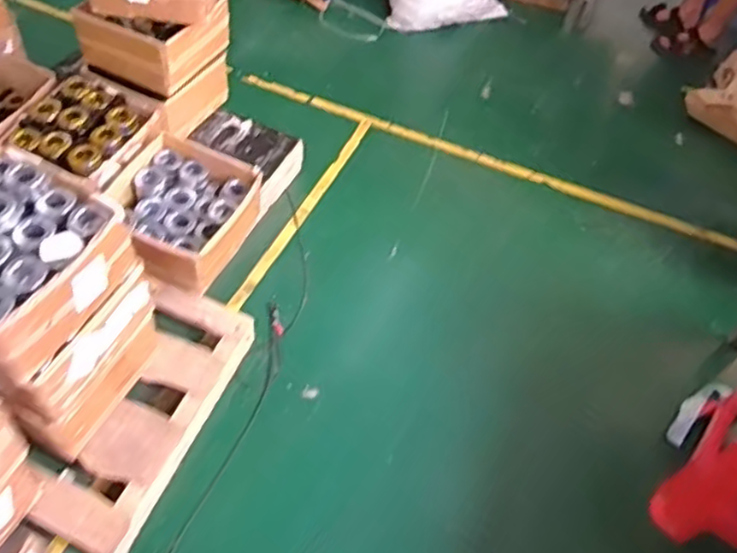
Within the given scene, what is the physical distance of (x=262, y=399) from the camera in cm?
164.8

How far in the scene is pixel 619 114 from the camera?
245.1 cm

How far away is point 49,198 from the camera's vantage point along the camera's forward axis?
118.3cm

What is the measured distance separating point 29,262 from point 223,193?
2.152ft

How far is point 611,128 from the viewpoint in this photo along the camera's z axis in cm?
237.1

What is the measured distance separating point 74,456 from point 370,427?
2.147 ft

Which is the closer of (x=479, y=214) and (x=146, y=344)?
(x=146, y=344)

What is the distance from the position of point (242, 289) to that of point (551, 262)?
907 millimetres

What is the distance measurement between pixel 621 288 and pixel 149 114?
1.414 meters

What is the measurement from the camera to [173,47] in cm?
168.1

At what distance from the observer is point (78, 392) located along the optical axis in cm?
129.7

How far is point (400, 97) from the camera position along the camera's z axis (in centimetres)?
239.6

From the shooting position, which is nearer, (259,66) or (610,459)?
(610,459)

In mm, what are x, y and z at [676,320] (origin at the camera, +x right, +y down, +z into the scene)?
(841, 107, 1900)

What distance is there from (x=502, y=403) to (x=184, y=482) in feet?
2.514

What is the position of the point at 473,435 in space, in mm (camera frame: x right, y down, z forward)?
(243, 362, 1646)

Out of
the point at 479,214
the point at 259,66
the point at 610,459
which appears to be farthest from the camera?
the point at 259,66

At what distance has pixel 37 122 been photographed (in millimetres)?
1699

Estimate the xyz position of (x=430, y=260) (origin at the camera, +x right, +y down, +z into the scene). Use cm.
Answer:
(17.7, -5.6, 195.3)

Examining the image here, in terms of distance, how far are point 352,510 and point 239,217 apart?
722 mm

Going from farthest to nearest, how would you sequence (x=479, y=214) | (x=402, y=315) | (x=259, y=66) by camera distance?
1. (x=259, y=66)
2. (x=479, y=214)
3. (x=402, y=315)

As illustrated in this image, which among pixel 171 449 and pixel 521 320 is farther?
pixel 521 320

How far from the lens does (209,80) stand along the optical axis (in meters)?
1.911
